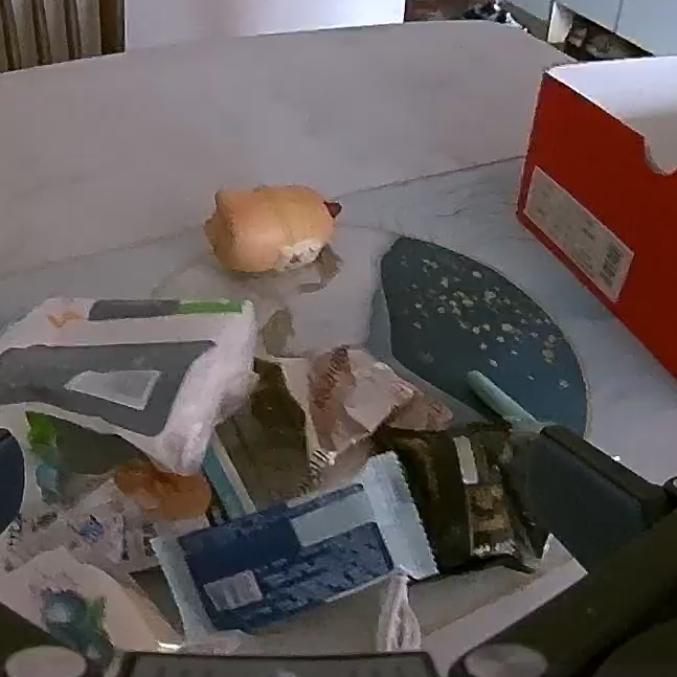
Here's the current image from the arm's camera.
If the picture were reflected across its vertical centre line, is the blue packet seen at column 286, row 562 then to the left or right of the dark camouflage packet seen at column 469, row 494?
Right
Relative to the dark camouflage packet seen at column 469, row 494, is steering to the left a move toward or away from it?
Away from
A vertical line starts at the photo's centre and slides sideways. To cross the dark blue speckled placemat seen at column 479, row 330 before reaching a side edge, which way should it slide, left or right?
Right
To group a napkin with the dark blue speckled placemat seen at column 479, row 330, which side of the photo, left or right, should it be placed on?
Right
